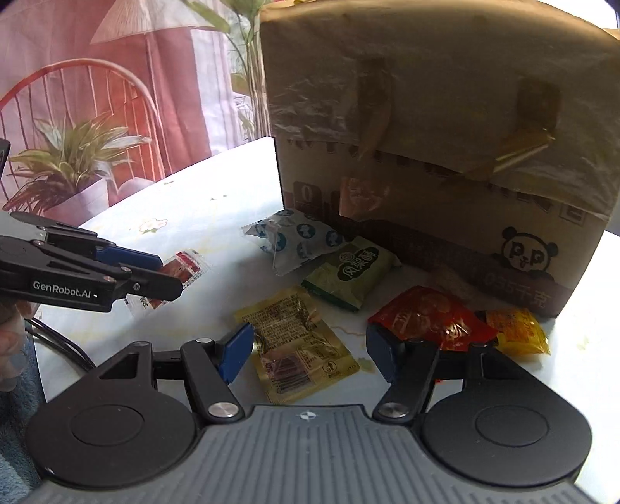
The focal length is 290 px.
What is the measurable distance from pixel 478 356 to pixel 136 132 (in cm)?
59.9

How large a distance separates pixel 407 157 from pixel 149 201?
40.7 centimetres

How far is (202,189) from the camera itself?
0.421m

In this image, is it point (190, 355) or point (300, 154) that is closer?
point (190, 355)

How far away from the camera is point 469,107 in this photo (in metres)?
0.138

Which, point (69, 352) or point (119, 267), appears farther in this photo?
point (69, 352)

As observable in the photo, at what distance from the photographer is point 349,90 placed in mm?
184

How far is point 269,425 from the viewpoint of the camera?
52mm

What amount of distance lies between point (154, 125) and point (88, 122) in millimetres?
143

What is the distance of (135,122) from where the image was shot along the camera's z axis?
1.444 ft

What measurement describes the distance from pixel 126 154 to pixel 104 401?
551 millimetres

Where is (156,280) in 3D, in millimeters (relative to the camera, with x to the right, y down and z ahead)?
(-96, 15, 167)

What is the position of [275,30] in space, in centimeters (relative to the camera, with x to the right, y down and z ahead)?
(-2.7, -18.6, 18.5)

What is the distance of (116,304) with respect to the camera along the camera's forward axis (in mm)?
234

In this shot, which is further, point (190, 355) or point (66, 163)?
point (66, 163)

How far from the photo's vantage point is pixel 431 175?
0.176 m

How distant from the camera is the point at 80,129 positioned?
1.161 ft

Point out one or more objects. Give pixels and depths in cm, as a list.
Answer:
- potted plant [73,155]: 36.2 cm
- orange packet [518,332]: 15.6 cm
- red chair [88,100]: 34.4 cm
- blue-and-white packet [294,240]: 23.9 cm
- yellow packet [298,343]: 18.3 cm
- green packet [352,271]: 21.9 cm
